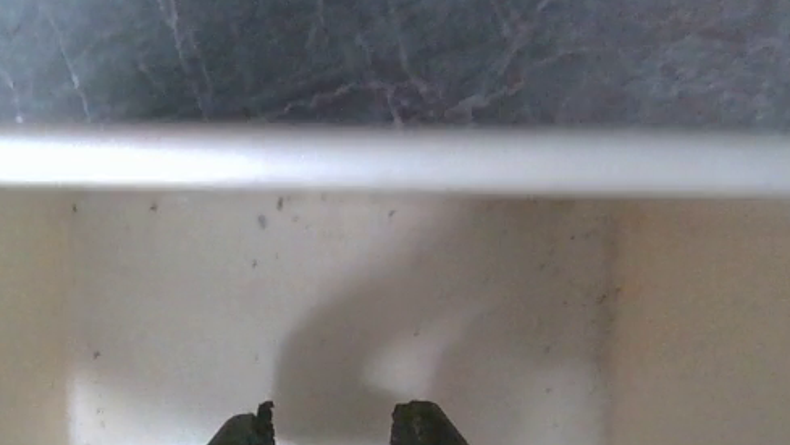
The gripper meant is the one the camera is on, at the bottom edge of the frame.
For alignment with the white bin @ 23,356, is a left correction of the hand required? Return a boolean.
Answer: true
In this camera frame, is the white bin @ 23,356 above or below where the gripper is pointing, i.e. should it move up or down? Tell me briefly.
Answer: Up, in the camera frame.
